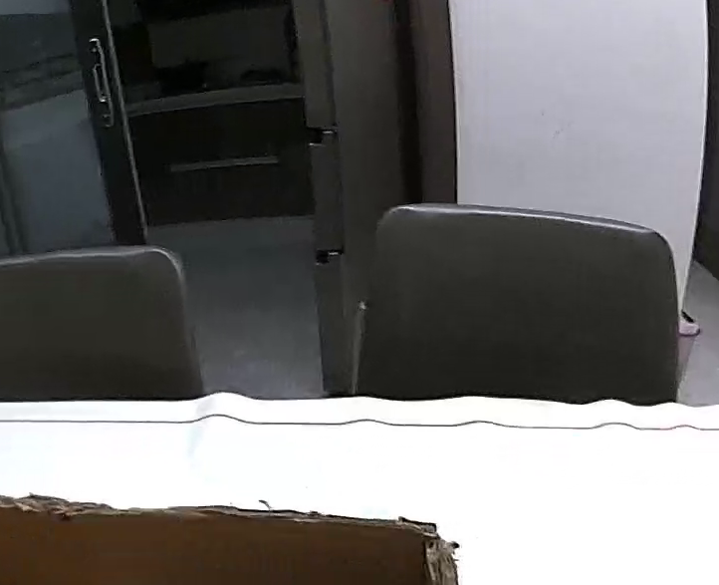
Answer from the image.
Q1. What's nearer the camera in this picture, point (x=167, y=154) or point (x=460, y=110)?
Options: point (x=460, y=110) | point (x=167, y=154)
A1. point (x=460, y=110)

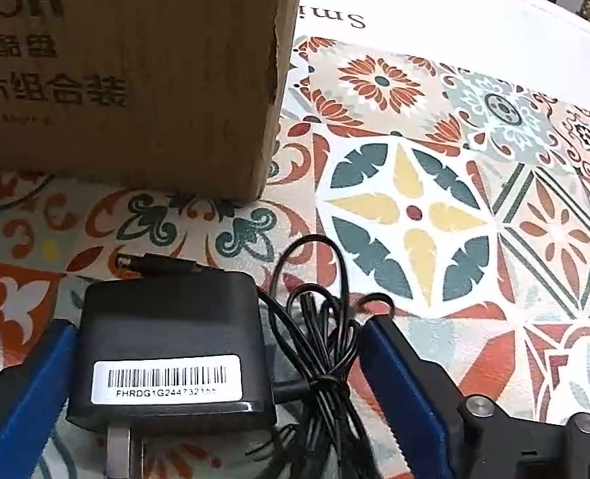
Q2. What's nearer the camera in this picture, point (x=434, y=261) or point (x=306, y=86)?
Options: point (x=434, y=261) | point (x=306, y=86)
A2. point (x=434, y=261)

